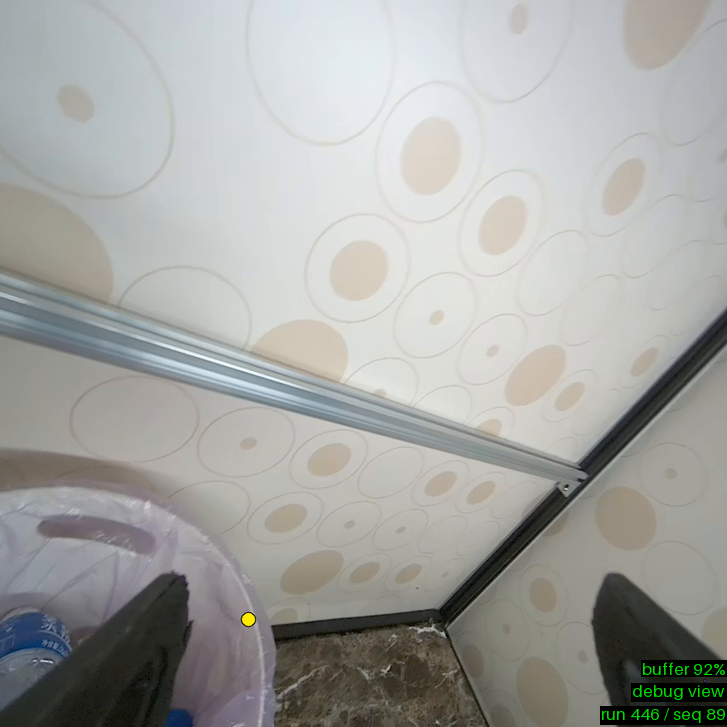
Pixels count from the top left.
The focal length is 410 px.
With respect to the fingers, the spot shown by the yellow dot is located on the left.
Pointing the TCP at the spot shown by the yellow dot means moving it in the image down.
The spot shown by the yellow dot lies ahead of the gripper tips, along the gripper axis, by 149 millimetres.
